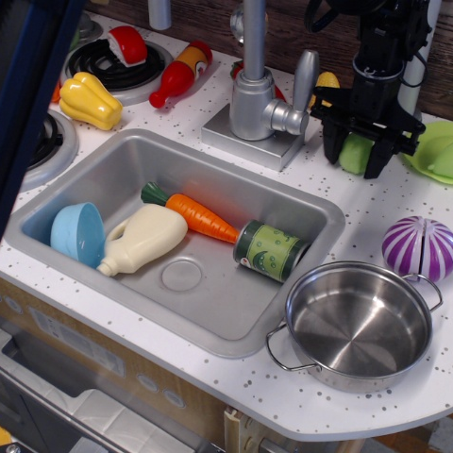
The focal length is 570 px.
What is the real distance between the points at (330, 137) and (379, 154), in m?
0.047
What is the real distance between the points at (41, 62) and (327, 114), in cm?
36.7
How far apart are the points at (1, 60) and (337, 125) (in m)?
0.376
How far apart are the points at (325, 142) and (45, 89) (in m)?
0.377
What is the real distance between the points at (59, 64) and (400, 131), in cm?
37.1
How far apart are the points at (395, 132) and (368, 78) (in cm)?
6.3
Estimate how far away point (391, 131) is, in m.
0.491
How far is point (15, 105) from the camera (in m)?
0.170
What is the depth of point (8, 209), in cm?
18.5
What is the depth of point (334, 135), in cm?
51.4
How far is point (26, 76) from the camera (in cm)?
16.9
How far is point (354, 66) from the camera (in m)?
0.458
